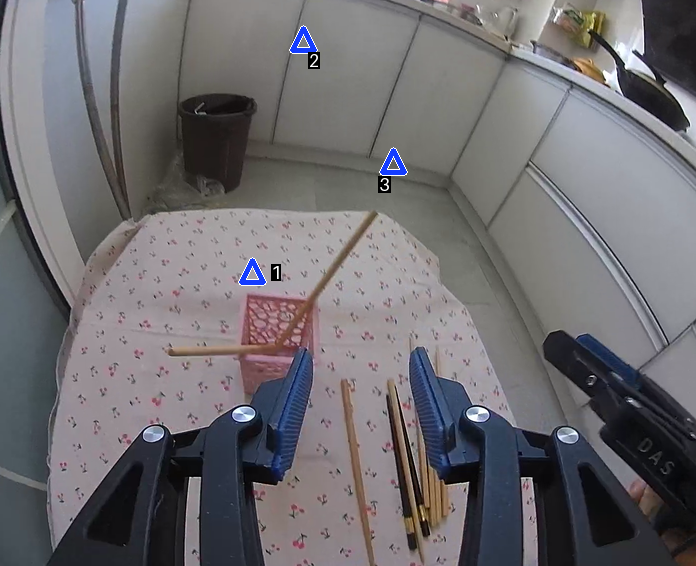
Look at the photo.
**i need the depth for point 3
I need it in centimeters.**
Around 125.6 cm.

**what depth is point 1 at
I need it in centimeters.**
Around 43.6 cm.

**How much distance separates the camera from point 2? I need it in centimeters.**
Around 80.1 cm.

